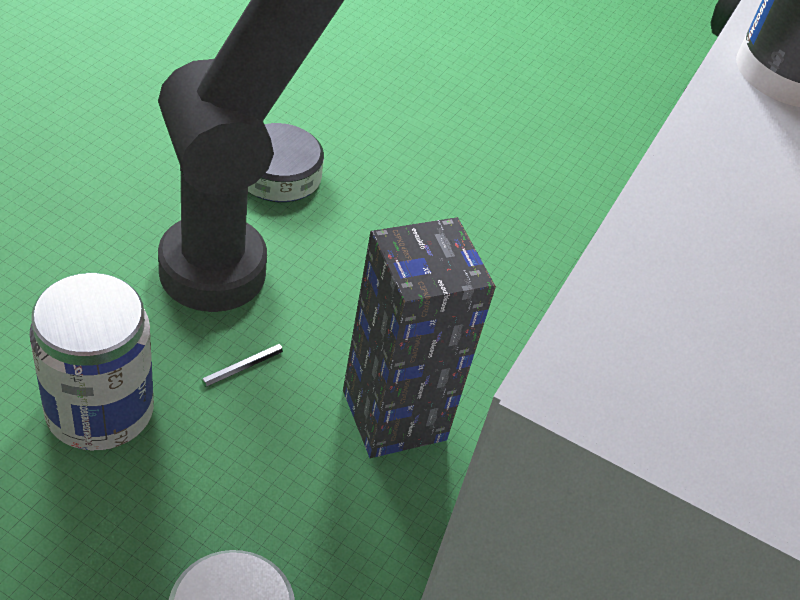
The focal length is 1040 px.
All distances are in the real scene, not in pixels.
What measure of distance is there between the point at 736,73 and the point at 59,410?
516mm

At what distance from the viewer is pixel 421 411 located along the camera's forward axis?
0.80 metres

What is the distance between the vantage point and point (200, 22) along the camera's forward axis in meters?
1.18

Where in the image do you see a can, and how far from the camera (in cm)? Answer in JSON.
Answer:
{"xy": [290, 165], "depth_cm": 99.4}

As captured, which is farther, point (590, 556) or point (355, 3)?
point (355, 3)

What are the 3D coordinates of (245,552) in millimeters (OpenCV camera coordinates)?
(-107, 176, 726)

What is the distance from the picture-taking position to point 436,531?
796 mm

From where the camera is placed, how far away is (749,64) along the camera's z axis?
60.2 centimetres

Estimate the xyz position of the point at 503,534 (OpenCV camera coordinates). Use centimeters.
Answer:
(4.8, 10.8, 48.1)

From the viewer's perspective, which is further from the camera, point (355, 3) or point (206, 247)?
point (355, 3)

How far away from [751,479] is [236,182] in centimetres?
50.0

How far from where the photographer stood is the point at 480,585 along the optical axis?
0.52m

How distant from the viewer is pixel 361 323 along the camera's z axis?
2.585ft

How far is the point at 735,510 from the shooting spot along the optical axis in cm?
40.6

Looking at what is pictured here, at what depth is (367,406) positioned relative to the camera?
2.659 ft

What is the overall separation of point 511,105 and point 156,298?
47.6 centimetres

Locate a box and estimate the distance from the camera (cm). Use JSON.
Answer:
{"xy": [415, 333], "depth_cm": 72.1}

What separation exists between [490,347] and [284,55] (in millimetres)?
325

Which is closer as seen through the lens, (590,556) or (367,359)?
(590,556)
